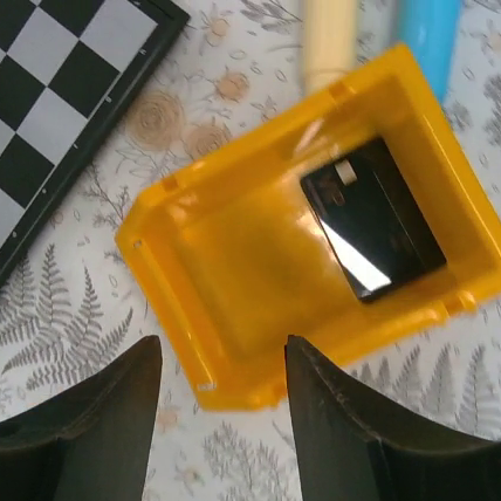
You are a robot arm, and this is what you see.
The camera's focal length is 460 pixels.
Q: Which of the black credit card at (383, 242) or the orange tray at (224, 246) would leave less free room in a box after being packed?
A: the orange tray
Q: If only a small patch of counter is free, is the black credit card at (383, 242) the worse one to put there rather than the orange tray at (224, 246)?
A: no
